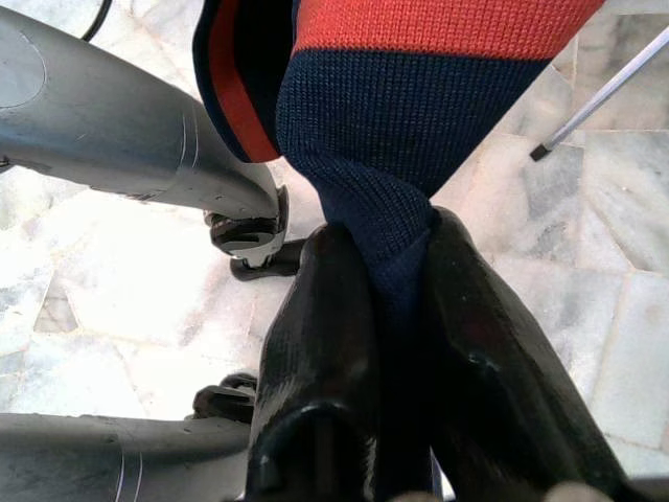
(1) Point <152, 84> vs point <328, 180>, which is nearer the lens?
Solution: point <328, 180>
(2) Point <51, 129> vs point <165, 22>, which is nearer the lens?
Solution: point <51, 129>
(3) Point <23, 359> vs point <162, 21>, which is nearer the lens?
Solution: point <23, 359>
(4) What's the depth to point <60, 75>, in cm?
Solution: 23.7 cm
